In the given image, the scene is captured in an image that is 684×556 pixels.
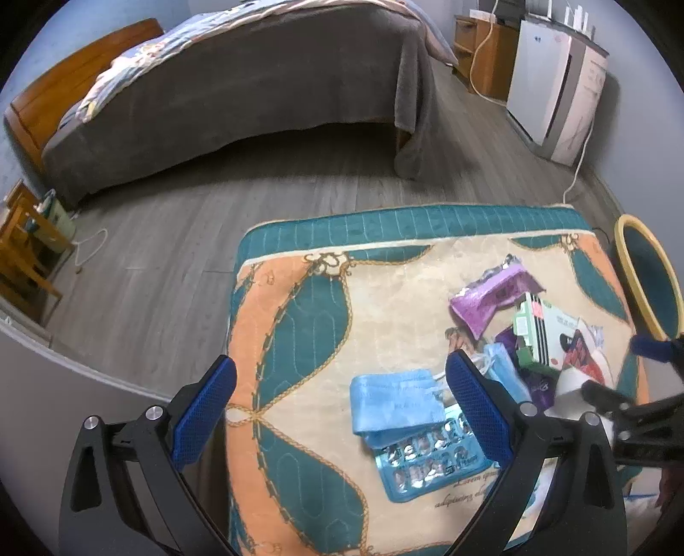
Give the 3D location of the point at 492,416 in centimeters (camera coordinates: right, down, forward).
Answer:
(4.8, 4.3, 6.7)

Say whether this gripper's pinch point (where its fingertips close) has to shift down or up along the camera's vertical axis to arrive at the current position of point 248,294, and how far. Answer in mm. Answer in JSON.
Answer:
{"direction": "up", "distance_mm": 22}

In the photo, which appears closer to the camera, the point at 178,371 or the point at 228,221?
the point at 178,371

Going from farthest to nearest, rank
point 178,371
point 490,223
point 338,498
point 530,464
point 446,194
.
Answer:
point 446,194, point 178,371, point 490,223, point 338,498, point 530,464

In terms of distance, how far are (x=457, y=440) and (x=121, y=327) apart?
2.552 feet

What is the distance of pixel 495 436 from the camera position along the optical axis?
62 mm

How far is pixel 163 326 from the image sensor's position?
1.682 ft

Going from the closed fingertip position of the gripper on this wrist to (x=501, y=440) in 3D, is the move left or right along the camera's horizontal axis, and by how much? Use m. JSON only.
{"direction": "right", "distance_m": 0.048}

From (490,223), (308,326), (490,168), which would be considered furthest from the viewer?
(490,168)

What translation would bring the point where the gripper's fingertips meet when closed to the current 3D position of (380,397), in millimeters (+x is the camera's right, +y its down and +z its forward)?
(26, 46, 42)

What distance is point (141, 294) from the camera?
0.56 meters

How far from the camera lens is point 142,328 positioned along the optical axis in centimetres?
51.3

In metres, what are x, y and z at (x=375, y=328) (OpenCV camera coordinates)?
(0.030, 0.042, 0.241)

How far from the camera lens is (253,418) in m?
0.20

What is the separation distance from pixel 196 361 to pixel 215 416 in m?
0.48

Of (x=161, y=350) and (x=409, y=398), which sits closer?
(x=409, y=398)

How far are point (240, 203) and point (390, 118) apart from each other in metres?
0.47

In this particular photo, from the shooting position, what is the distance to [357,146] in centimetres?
78.1

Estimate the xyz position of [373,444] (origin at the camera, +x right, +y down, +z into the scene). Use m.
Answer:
(0.023, 0.119, 0.167)

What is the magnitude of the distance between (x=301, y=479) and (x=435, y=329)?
18.3 centimetres

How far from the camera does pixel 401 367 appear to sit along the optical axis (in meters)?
0.22

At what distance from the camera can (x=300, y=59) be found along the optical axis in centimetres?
46.2

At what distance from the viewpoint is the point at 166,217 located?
0.70 m

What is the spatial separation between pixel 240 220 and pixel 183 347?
0.36 metres

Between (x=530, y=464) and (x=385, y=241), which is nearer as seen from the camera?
(x=530, y=464)

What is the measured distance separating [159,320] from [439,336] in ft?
2.00

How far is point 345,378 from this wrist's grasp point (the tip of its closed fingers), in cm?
10.2
